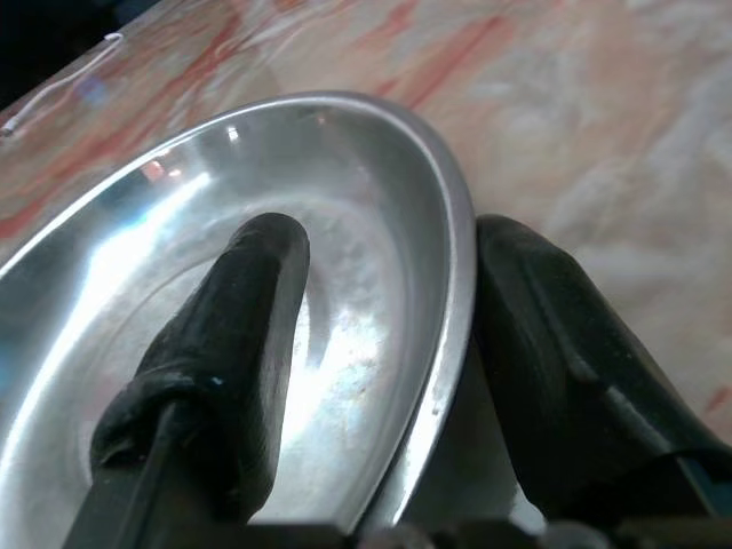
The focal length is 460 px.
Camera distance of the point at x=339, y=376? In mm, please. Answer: 124
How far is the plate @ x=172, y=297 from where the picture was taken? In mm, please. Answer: 173
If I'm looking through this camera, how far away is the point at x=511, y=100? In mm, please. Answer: 162
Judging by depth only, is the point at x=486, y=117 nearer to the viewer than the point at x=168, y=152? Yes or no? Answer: Yes.
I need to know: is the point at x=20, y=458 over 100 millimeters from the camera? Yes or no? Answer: Yes.
